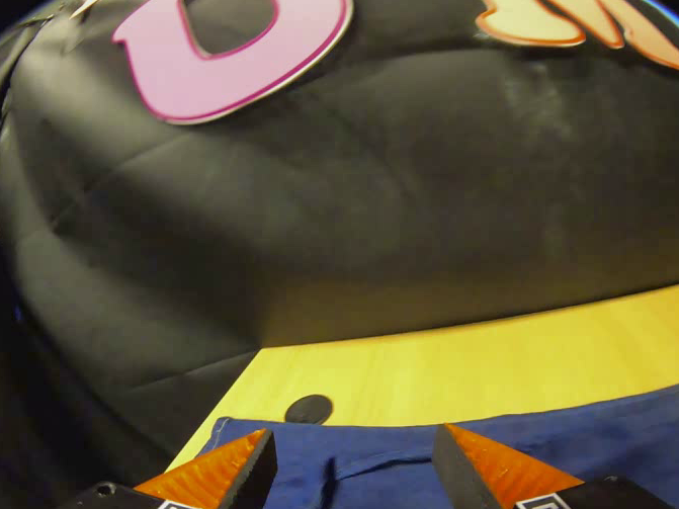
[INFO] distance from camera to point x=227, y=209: 13.7 inches
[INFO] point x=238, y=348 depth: 17.2 inches
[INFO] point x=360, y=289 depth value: 14.2 inches
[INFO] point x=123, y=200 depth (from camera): 14.5 inches
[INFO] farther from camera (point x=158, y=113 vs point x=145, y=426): point x=145, y=426
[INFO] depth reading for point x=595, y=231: 10.4 inches
